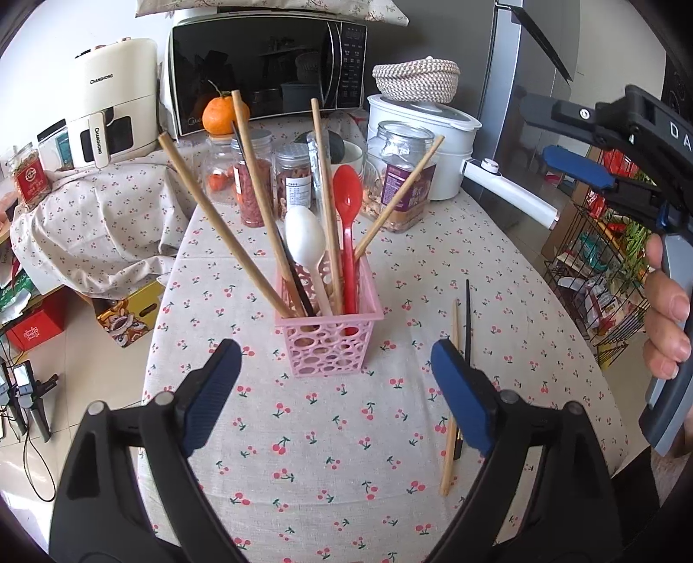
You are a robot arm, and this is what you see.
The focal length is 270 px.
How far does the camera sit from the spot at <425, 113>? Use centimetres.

36.8 cm or so.

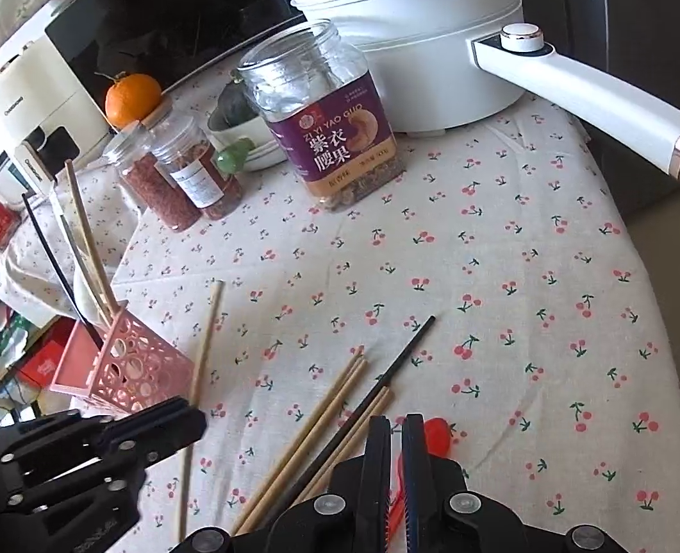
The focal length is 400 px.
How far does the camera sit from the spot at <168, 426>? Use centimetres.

16.8 cm or so.

